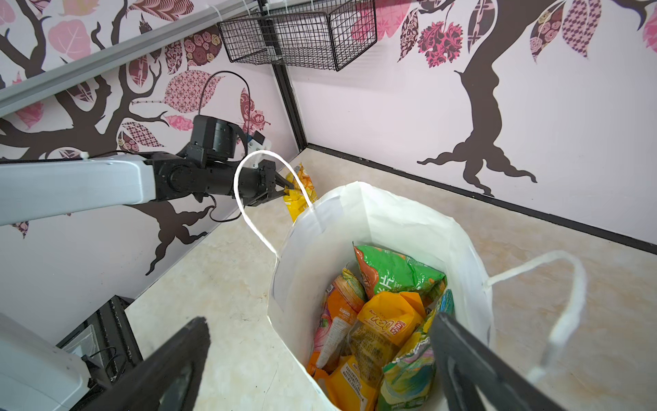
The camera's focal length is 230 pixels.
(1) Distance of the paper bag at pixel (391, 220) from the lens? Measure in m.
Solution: 0.307
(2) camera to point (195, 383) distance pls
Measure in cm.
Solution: 8.5
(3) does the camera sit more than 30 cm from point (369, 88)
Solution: Yes.
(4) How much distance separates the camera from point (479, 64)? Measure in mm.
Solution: 447
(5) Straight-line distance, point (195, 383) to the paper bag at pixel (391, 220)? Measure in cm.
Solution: 26.6
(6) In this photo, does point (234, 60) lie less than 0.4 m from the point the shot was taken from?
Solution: No.
